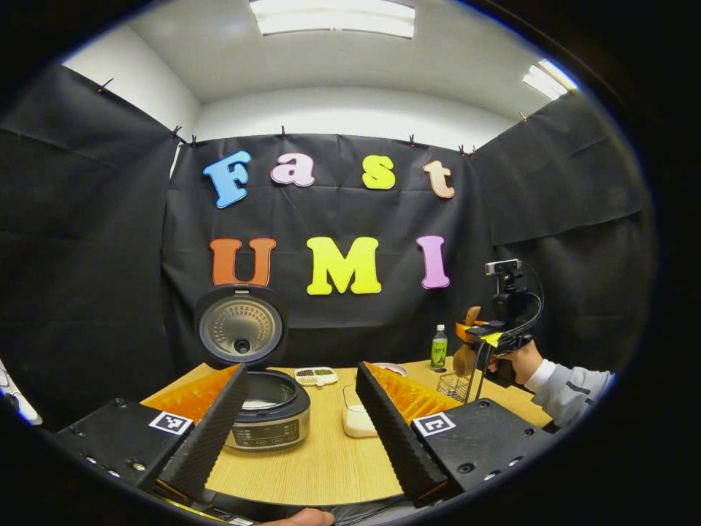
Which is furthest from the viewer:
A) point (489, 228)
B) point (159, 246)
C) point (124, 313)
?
point (489, 228)

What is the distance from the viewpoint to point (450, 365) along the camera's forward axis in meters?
0.791

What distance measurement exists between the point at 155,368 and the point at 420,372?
1.140 m

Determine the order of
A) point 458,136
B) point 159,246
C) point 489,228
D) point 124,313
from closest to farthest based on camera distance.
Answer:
point 124,313 → point 159,246 → point 489,228 → point 458,136

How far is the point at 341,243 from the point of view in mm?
1048

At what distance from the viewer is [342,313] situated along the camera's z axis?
0.997m

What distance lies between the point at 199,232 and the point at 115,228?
42.3 cm

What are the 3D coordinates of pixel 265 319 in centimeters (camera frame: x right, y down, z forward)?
(-19.1, 14.8, 49.2)

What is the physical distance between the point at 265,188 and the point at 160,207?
0.544 meters

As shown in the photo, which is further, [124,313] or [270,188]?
[270,188]

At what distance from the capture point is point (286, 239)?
99.8 cm

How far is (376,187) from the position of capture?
1.124 meters

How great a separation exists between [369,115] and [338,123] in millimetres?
350

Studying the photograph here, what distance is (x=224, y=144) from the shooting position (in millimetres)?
1000

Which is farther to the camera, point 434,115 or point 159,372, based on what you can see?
point 434,115

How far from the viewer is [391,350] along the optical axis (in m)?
1.020

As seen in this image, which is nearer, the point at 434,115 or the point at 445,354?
the point at 445,354

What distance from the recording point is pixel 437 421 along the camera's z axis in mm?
68

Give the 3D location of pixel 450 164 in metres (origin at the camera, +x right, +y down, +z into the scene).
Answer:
(0.634, -0.663, 1.206)

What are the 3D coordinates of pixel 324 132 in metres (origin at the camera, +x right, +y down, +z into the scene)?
(-0.123, -0.912, 1.223)

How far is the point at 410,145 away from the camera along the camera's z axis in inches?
47.96

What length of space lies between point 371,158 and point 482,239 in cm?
77.7

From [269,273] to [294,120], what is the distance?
1.278 meters
